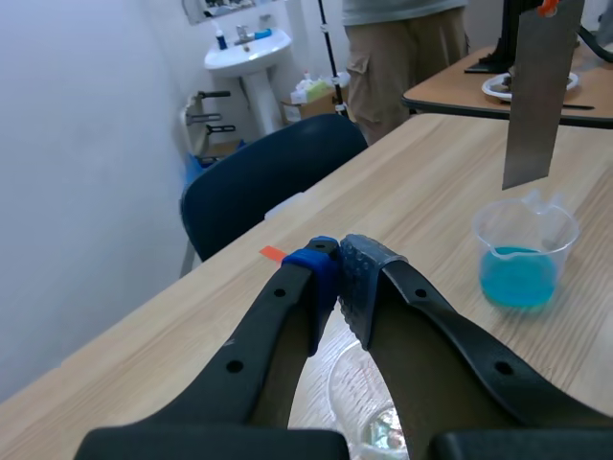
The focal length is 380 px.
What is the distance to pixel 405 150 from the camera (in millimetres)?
750

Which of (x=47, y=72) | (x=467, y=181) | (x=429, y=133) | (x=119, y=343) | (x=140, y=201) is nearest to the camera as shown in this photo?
(x=119, y=343)

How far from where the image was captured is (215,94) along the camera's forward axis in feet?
8.276

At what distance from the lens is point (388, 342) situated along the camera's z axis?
10.0cm

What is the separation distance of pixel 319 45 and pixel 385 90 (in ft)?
4.894

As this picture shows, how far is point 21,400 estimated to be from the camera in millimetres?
466

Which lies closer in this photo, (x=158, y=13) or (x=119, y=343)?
(x=119, y=343)

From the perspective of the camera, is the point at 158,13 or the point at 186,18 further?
the point at 186,18

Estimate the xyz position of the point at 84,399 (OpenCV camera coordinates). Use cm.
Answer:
(-26.8, 19.3, 44.4)

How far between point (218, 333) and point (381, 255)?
0.410m

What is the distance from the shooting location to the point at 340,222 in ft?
1.996

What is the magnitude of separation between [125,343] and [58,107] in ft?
2.843

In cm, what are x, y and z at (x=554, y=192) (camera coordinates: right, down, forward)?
(35.4, -6.6, 53.9)

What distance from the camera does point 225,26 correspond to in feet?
8.193

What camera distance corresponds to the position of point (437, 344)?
0.078m

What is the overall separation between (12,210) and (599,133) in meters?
1.160

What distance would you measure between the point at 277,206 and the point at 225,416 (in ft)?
2.321

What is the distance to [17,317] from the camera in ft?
2.533

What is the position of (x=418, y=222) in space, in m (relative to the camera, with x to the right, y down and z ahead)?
(0.162, -0.022, 0.560)

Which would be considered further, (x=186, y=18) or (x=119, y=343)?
(x=186, y=18)

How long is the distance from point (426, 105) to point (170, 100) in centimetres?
160.2

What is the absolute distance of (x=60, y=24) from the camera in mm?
1145

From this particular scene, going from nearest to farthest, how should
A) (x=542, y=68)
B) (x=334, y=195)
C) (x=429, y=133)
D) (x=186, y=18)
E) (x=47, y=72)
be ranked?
(x=542, y=68)
(x=334, y=195)
(x=429, y=133)
(x=47, y=72)
(x=186, y=18)
